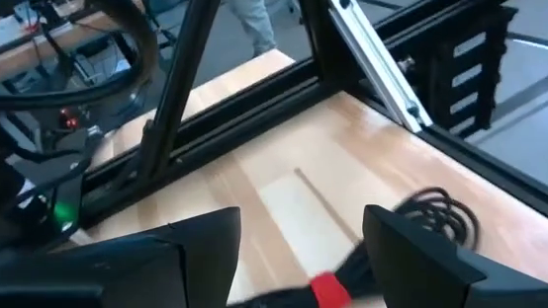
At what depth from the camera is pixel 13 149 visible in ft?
0.956

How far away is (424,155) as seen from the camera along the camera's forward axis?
25.2 cm

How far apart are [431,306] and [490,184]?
18.7 centimetres

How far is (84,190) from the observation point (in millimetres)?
333

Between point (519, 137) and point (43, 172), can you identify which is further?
point (519, 137)

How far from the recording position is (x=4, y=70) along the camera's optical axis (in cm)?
130.2

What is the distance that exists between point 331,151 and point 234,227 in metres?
0.207

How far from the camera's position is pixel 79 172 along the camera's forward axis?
0.343 m

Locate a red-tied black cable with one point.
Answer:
(355, 272)

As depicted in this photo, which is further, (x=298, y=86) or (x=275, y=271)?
(x=298, y=86)

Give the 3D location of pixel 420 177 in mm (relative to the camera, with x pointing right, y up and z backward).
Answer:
(109, -17, -238)

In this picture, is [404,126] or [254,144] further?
[254,144]

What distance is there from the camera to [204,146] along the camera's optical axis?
326 mm

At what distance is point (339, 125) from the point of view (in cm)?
31.3

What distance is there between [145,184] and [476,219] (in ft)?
0.924

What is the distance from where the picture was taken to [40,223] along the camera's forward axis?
0.301 metres

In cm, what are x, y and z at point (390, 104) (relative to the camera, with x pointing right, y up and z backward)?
(10.3, 4.4, -28.6)

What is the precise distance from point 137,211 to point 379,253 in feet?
0.913
